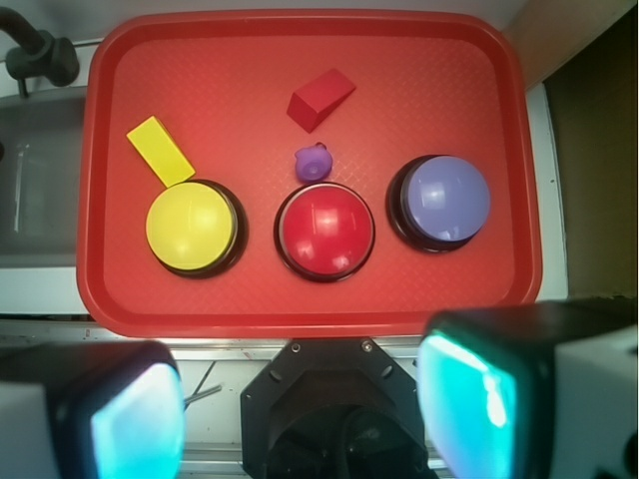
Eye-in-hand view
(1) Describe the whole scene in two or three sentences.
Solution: A red tray holds three round dome buttons, one yellow, one red and one purple, along with a yellow block, a red block and a small purple toy. A dark faucet and grey sink are on the left, and dark gripper parts with a bright cyan glow are at the bottom of the view.
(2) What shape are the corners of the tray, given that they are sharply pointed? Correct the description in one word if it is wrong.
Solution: Rounded
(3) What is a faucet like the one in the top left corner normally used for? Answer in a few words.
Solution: Dispensing water
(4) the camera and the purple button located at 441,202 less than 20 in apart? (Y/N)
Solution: Y
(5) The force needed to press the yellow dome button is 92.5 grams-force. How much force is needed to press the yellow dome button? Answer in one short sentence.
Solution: Pressing the yellow dome button takes 92.5 grams-force.
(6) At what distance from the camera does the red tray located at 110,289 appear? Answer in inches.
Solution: Estimated at 11.3 in.
